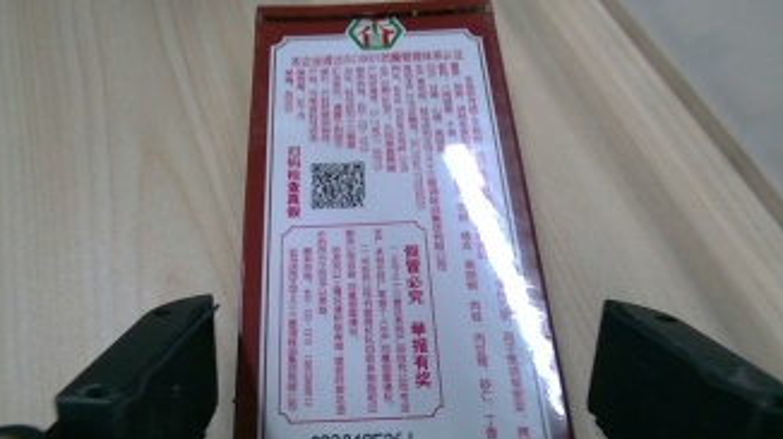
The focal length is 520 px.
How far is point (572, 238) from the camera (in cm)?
12.8
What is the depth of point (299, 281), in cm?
9.9
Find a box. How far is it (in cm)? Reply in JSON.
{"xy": [404, 430], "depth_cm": 8.8}
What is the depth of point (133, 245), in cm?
12.9
